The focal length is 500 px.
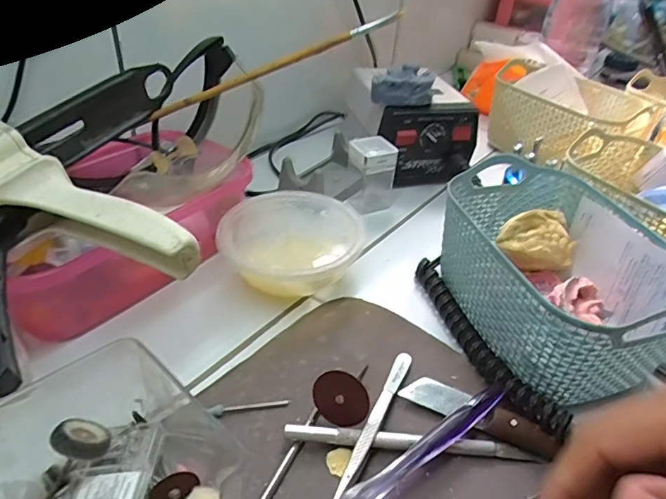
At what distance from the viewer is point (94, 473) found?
0.242 metres

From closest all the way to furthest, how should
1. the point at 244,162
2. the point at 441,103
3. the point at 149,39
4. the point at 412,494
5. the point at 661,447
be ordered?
1. the point at 661,447
2. the point at 412,494
3. the point at 244,162
4. the point at 441,103
5. the point at 149,39

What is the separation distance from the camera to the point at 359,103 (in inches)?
20.81

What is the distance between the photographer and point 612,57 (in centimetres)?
93.4

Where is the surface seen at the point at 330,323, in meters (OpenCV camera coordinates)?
(-0.001, 0.052, 0.351)

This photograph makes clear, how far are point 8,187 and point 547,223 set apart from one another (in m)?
0.336

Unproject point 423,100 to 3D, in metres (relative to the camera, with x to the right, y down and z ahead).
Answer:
(0.086, -0.141, 0.466)

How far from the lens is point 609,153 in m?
0.456

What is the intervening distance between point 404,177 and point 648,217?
23.0 cm

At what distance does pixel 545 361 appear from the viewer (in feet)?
0.911

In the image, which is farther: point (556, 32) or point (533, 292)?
point (556, 32)

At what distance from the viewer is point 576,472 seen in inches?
7.26

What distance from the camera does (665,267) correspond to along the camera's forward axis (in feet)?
1.000

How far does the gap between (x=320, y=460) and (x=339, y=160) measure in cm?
32.3

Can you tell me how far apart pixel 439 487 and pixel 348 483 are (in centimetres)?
5.2

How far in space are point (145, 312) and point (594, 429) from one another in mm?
276

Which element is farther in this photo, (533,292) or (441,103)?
(441,103)

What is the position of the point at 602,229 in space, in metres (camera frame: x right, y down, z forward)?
(0.200, -0.015, 0.357)

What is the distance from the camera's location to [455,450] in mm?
274

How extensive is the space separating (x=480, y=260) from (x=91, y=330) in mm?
254

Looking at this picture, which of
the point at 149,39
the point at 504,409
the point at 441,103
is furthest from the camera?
the point at 149,39

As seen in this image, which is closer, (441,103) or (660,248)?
(660,248)

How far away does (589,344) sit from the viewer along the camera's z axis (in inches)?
10.10
